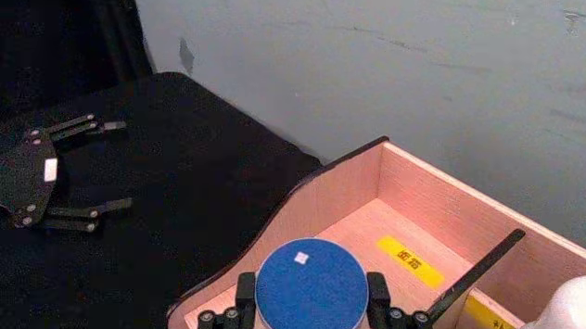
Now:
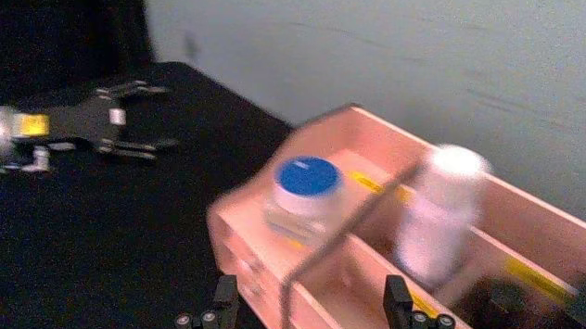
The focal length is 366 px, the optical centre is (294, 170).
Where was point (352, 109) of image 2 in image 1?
[384, 147]
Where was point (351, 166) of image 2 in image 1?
[384, 229]
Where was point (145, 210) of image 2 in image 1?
[105, 276]
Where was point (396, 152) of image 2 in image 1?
[453, 215]
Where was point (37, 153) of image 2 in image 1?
out of view
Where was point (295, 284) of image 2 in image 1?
out of view
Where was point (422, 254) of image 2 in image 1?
out of view
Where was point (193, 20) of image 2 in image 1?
[185, 24]
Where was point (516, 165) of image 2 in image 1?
out of view
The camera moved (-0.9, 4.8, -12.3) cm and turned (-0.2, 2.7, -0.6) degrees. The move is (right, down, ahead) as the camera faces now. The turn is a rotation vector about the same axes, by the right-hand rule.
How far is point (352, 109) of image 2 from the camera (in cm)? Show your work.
Match in image 1: (384, 147)
Lens distortion: small
With the camera's turn undone = (384, 147) rotated by (0.2, -2.7, 0.6) degrees = (366, 147)
Shift in y = 147 - 109 = 38 px
Pixels from centre = 147 - 170 = -23 px
Depth = (focal length * move down - pixels from centre * move ahead) / shift = (366 * 4.8 - (-23) * (-12.3)) / 38 = (1756.8 - 282.9) / 38 = 1473.9 / 38 = 38.8 cm
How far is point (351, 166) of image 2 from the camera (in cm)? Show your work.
Match in image 1: (384, 229)
Lens distortion: small
With the camera's turn undone = (384, 229) rotated by (0.2, -2.7, 0.6) degrees = (365, 228)
Shift in y = 228 - 166 = 62 px
Pixels from centre = 228 - 170 = 58 px
Depth = (focal length * move down - pixels from centre * move ahead) / shift = (366 * 4.8 - 58 * (-12.3)) / 62 = (1756.8 - (-713.4)) / 62 = 2470.2 / 62 = 39.8 cm
